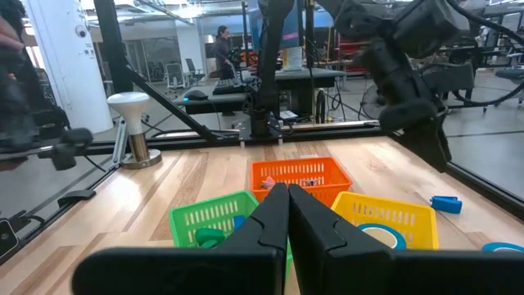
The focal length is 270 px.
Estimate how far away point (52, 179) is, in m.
2.410
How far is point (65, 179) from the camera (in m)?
2.391
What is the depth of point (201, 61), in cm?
407.0
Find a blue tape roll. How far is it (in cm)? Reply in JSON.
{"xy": [379, 226], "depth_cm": 33.6}
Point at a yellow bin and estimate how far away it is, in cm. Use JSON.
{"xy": [410, 217], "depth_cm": 32.8}
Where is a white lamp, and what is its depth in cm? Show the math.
Position in the image: (128, 102)
Opposite edges: (126, 93), (142, 167)
Span in pixels = sqrt((142 - 126)**2 + (167 - 93)**2) = 76 px
True span ~ 18.0 cm
Distance = focal length * true span / span in pixels = 270 * 18.0 / 76 = 63.9 cm
